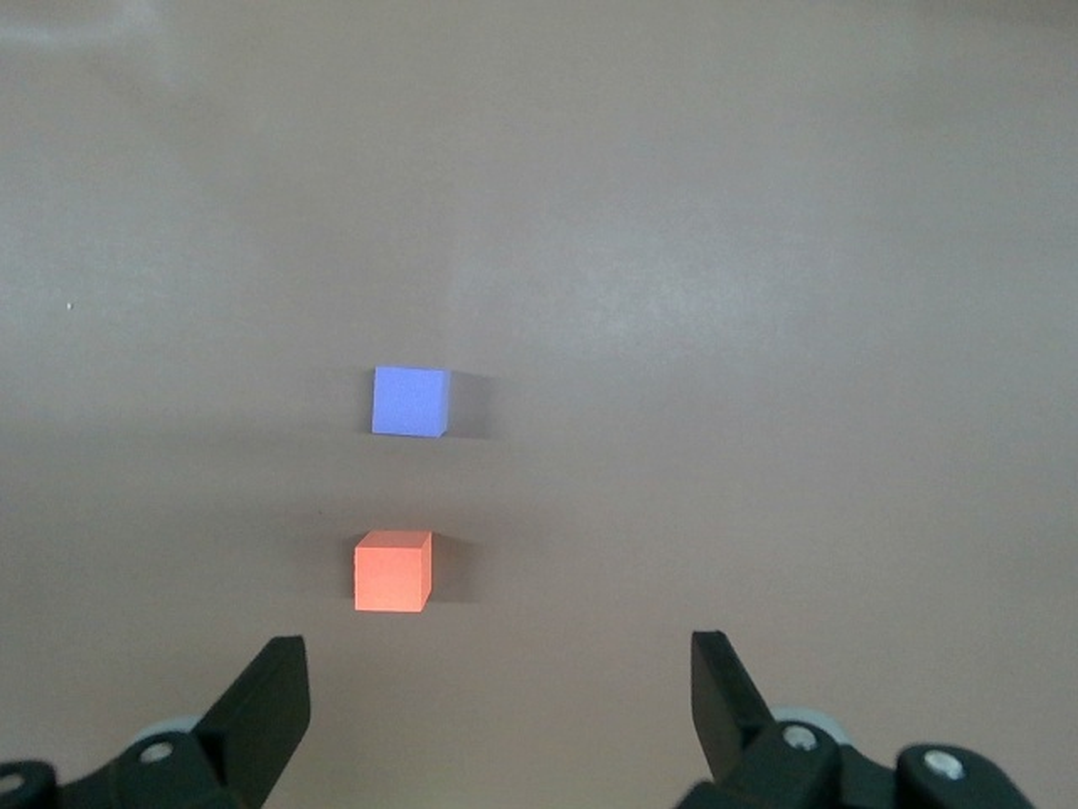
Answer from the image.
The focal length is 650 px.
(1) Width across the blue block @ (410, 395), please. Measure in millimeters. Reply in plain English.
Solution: The true width of the blue block @ (410, 395) is 66 millimetres.
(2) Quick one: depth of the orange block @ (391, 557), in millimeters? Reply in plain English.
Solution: Along the camera's viewing axis, the orange block @ (391, 557) is 598 millimetres out.
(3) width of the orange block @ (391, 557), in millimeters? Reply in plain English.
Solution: The physical width of the orange block @ (391, 557) comes out to 67 millimetres.
